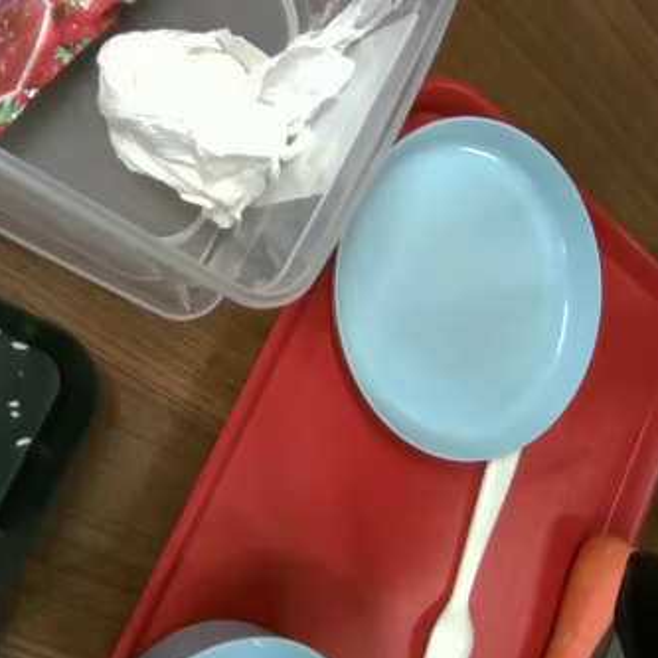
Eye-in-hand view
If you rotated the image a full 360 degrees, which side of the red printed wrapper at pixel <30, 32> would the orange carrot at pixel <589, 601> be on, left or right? right
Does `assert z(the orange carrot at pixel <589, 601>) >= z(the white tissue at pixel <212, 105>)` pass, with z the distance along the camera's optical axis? yes
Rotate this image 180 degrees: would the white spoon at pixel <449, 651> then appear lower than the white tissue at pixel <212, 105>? no
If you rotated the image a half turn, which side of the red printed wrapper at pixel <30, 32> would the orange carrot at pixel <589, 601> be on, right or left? left
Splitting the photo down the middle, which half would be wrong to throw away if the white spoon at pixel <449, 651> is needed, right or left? right
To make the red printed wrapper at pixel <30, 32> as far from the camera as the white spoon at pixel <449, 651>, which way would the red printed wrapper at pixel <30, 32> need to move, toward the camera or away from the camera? away from the camera
